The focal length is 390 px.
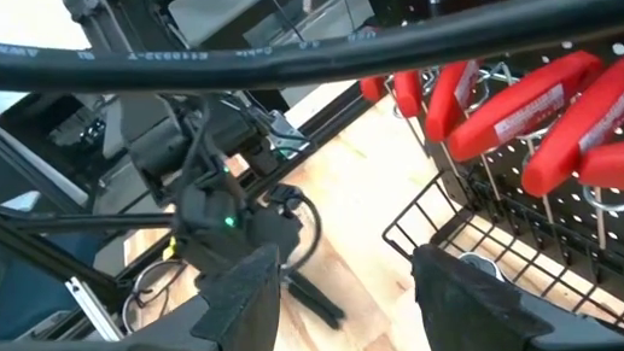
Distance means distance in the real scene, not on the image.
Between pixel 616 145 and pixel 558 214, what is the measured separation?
181mm

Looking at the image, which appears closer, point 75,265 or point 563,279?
point 563,279

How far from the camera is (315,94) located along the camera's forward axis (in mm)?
857

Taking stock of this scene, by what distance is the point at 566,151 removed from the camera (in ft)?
0.516

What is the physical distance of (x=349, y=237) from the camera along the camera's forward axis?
1.786 ft

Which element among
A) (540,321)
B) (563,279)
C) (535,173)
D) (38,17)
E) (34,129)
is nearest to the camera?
(540,321)

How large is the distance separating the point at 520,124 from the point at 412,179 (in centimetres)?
37.5

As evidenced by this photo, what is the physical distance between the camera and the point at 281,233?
18.09 inches

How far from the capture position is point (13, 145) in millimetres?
2729

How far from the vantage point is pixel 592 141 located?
0.157m

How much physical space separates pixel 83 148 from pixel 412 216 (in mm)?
3588

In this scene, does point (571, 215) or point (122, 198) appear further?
point (122, 198)

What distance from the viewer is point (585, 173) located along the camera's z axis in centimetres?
15.6

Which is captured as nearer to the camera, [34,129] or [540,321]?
[540,321]

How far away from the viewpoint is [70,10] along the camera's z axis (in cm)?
42.7

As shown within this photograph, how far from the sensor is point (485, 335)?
6.8 cm

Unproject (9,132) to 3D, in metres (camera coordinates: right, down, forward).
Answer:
(-2.260, -0.323, 2.923)

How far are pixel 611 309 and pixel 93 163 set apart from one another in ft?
12.500

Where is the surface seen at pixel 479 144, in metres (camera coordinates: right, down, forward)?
(0.083, -0.015, 0.192)

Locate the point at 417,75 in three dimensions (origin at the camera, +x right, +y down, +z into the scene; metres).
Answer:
(0.065, -0.062, 0.244)

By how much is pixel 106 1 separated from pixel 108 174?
135.33 inches

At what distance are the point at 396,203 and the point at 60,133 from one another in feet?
11.697

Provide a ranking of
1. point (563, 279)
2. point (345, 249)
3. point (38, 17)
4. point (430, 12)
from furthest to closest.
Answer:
point (38, 17), point (345, 249), point (563, 279), point (430, 12)
